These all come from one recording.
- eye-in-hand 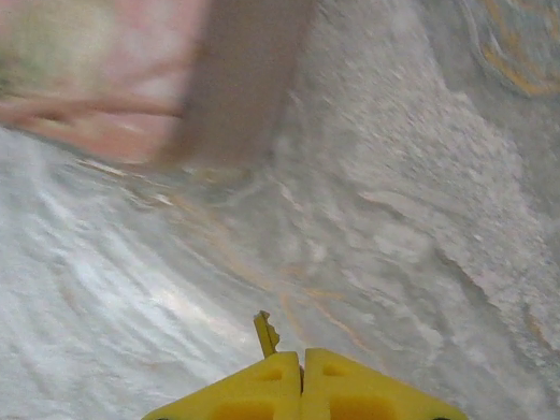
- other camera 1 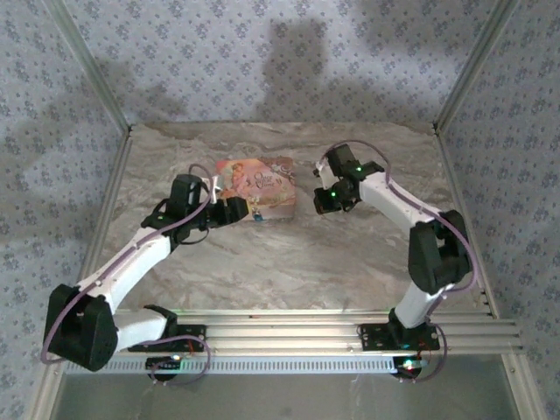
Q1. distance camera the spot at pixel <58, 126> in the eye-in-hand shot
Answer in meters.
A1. 0.127

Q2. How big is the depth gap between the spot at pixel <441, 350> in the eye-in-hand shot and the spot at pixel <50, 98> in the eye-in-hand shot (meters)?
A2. 0.049

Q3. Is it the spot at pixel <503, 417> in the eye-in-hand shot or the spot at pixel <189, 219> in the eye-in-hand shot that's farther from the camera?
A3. spot at pixel <189, 219> in the eye-in-hand shot

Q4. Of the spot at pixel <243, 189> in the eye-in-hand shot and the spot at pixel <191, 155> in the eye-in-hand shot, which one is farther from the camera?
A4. spot at pixel <243, 189> in the eye-in-hand shot

